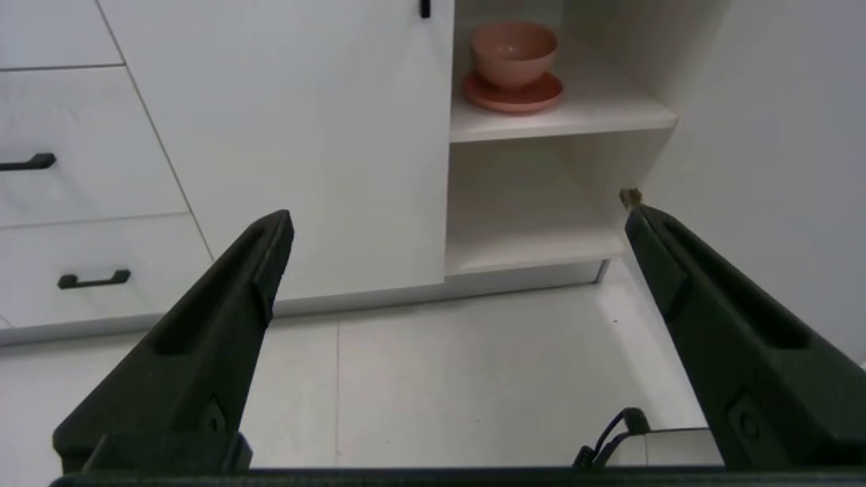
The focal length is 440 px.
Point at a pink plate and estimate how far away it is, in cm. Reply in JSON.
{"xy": [531, 99], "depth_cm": 70.8}
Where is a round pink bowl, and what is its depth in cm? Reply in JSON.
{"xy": [512, 45], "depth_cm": 77.7}
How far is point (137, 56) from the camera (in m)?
0.51
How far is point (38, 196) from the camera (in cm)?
61.2
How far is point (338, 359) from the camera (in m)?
0.83
